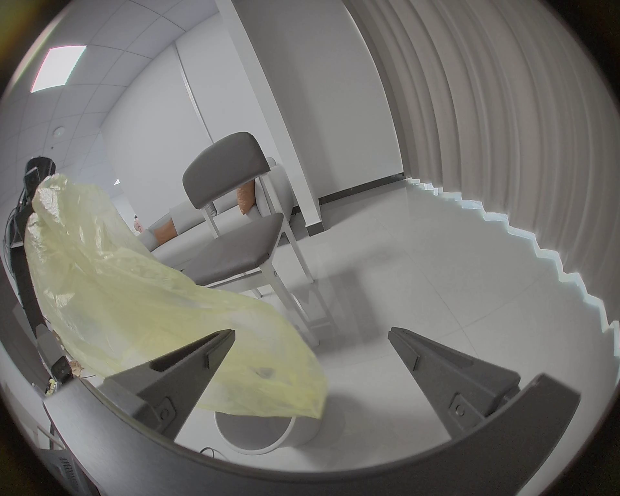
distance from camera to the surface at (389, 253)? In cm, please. 87.3 centimetres
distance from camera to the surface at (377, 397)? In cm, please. 36.8 centimetres
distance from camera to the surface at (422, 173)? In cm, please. 136.9 centimetres
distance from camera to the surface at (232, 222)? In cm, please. 128.9 centimetres
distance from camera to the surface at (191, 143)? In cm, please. 158.2 centimetres
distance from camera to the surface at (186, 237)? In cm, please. 151.9 centimetres
